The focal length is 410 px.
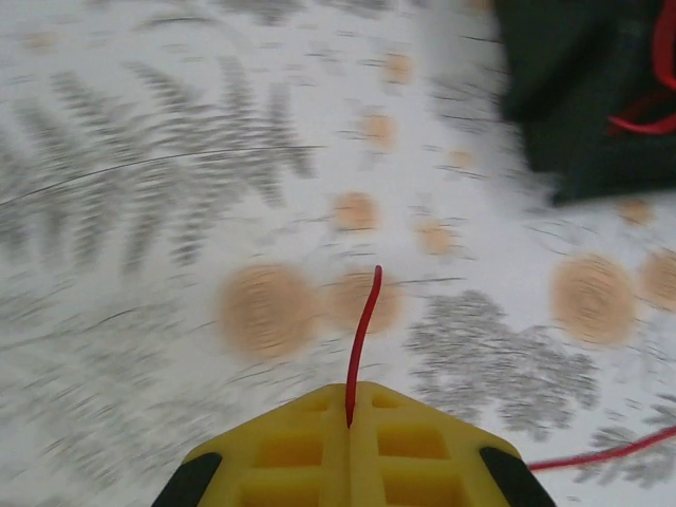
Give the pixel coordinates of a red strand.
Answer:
(362,327)

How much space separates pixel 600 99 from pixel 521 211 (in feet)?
0.208

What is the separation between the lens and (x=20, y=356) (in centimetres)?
15.6

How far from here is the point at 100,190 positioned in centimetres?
17.3

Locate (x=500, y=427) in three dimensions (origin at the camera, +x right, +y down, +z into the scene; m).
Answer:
(0.066, 0.072, 0.170)

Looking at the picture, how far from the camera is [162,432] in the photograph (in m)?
0.156

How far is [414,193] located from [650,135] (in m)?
0.093

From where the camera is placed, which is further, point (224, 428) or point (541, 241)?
point (541, 241)

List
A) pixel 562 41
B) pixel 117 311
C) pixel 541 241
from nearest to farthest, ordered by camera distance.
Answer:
pixel 562 41
pixel 117 311
pixel 541 241

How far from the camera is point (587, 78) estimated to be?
0.463 feet

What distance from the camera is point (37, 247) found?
165 millimetres

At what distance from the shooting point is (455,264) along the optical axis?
0.602ft

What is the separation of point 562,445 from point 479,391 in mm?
42

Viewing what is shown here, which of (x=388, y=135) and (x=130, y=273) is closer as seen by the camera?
(x=130, y=273)

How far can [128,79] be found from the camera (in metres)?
0.185

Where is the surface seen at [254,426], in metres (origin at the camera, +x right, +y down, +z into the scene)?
(-0.015, 0.030, 0.072)

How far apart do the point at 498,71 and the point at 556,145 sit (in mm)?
62

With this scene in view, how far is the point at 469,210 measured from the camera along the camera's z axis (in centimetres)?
19.0
